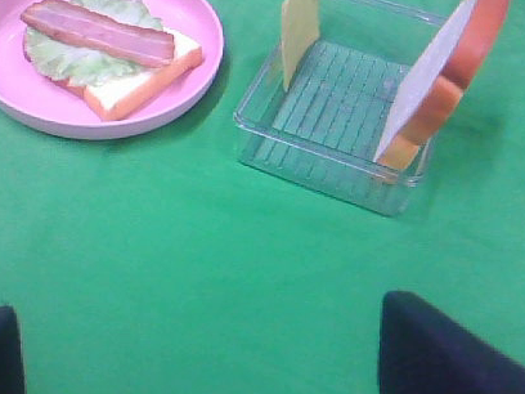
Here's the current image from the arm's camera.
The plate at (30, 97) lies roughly 16.3 in from the fingertips.
